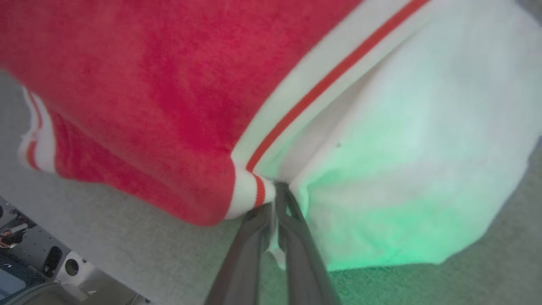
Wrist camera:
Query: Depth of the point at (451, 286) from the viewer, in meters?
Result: 0.086
